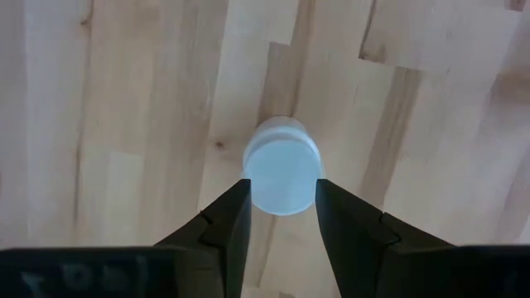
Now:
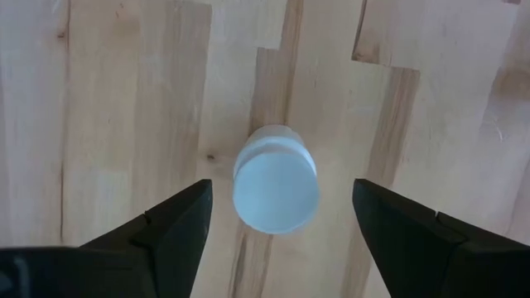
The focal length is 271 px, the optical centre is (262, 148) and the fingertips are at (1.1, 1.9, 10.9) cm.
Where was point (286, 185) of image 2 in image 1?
[292, 171]
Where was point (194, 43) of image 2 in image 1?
[209, 35]
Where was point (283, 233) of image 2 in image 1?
[287, 214]
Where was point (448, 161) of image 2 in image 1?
[445, 158]
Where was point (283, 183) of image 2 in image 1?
[290, 169]
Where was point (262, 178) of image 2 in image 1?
[270, 165]
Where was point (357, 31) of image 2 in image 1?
[365, 30]
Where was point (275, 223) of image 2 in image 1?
[281, 206]
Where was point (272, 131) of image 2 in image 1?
[280, 122]
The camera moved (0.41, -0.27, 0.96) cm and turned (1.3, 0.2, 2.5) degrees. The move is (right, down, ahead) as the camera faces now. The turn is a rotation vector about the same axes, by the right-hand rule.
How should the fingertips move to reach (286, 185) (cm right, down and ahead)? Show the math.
Match in image 1: (292, 171)
Lens distortion: small
Without the rotation = (292, 171) rotated by (-1.3, -0.2, -2.5) degrees = (292, 176)
Shift in y = 176 − 185 = -9 px, too small to triangulate
Depth ≈ 10.6 cm
Right of the camera = (x − centre x) × depth ÷ focal length = (286 − 262) × 10.6 ÷ 271 = 0.9 cm
Down from the camera = (y − centre y) × depth ÷ focal length = (185 − 148) × 10.6 ÷ 271 = 1.4 cm
Offset = (right, down, depth) − fingertips = (0.9, 1.4, 10.6) − (1.1, 1.9, 10.9) = (-0.2, -0.5, -0.3) cm
Is that point where the fingertips would close? yes
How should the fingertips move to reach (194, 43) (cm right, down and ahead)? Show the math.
Match in image 1: (209, 35)
Lens distortion: small
Without the rotation = (209, 35) rotated by (-1.3, -0.2, -2.5) degrees = (204, 44)
Shift in x = 204 − 194 = 10 px
Pixels from centre = 204 − 262 = -58 px
Depth = (focal length × move right − pixels from centre × move ahead) ÷ shift = (271 × 0.41 − (-58) × 0.96) ÷ 10 = (111.11 − (-55.68)) ÷ 10 = 166.79 ÷ 10 = 16.7 cm
Right of the camera = (x − centre x) × depth ÷ focal length = (194 − 262) × 16.7 ÷ 271 = -4.2 cm
Down from the camera = (y − centre y) × depth ÷ focal length = (43 − 148) × 16.7 ÷ 271 = -6.5 cm
Offset = (right, down, depth) − fingertips = (-4.2, -6.5, 16.7) − (1.1, 1.9, 10.9) = (-5.3, -8.4, 5.8) cm
Is that point where the fingertips would close? no
